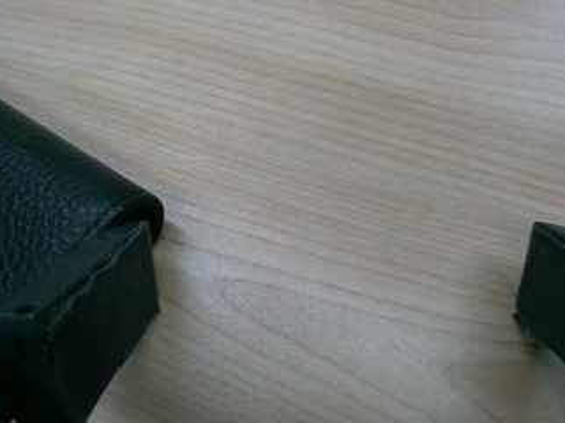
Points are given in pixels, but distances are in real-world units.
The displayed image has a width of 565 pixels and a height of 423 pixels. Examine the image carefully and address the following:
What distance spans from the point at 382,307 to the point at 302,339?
0.84 inches

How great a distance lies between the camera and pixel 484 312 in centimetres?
9.3

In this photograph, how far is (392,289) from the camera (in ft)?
0.318

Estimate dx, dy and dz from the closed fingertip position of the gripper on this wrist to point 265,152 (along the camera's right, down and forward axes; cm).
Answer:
(-1.9, -2.5, 0.7)

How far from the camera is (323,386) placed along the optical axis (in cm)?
8.8

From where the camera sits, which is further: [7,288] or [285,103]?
[285,103]

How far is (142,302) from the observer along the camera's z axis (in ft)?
0.263

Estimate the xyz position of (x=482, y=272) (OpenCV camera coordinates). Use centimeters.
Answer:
(5.3, 1.6, 9.8)

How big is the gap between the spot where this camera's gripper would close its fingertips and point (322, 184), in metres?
0.015

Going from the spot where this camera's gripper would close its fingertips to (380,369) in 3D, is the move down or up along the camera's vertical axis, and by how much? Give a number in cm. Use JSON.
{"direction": "down", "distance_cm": 3.1}

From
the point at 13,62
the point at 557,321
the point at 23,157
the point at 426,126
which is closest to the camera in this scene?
the point at 557,321

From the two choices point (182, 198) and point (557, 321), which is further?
point (182, 198)

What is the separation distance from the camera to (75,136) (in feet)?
0.410

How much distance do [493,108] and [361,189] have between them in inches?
2.16

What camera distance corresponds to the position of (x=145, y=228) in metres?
0.080

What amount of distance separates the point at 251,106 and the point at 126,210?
0.058 metres

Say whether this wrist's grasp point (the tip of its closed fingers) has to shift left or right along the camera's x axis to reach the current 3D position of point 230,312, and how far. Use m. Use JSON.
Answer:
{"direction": "left", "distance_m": 0.027}

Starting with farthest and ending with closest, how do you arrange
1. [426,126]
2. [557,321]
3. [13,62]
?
[13,62]
[426,126]
[557,321]

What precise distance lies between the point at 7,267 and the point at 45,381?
0.032 metres

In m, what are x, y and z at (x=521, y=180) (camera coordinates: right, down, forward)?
(0.071, -0.009, 0.109)

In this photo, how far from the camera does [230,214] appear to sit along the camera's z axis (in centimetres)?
10.9

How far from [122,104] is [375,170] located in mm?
86

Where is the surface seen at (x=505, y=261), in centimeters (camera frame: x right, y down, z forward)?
(5.9, 1.3, 9.9)

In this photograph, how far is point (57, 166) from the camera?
3.86 inches

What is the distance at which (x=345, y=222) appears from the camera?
0.106 meters

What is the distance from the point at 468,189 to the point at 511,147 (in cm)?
2.2
